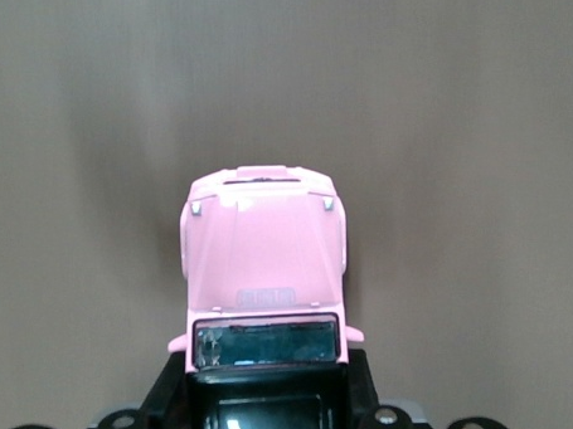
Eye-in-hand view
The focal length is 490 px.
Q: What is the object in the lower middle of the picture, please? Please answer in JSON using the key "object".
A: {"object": "toy car"}
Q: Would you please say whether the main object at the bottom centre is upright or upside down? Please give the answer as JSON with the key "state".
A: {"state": "upright"}
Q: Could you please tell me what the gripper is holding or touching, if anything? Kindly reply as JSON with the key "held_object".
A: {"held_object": "pink toy car"}
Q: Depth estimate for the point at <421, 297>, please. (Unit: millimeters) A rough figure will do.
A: about 177 millimetres
